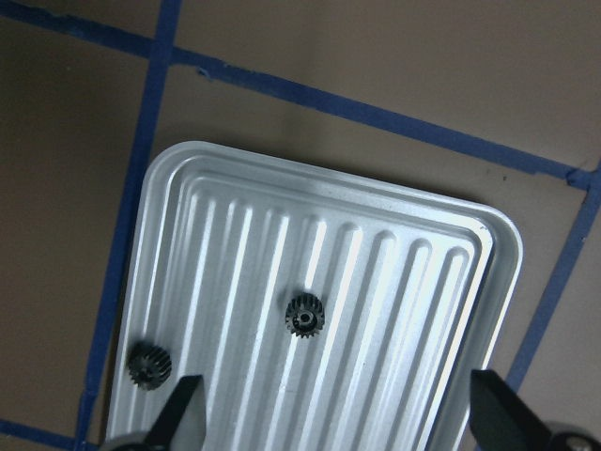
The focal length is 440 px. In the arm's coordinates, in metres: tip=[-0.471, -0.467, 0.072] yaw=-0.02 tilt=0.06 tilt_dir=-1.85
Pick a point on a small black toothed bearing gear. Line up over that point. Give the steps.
Small black toothed bearing gear: at (305, 319)
Going straight down, the gripper lands at: (326, 308)
Gap right in the image ≈ -0.012 m
Gap up in the image ≈ -0.005 m
Image right, in the arm's axes = (cos(yaw), sin(yaw)) = (cos(-0.02), sin(-0.02)) = (1.000, -0.020)
Image up, in the arm's axes = (-sin(yaw), cos(yaw)) = (0.020, 1.000)
Move = gap right * image right + gap up * image up = -0.012 * (1.000, -0.020) + (-0.005) * (0.020, 1.000) = (-0.012, -0.005) m
Target = tip + move = (-0.471, -0.467) + (-0.012, -0.005) = (-0.483, -0.472) m
Distance to move = sqrt((-0.012)^2 + (-0.005)^2) = 0.013 m
Lined up before moving (within 0.02 m)? 0.013 < 0.02, so yes
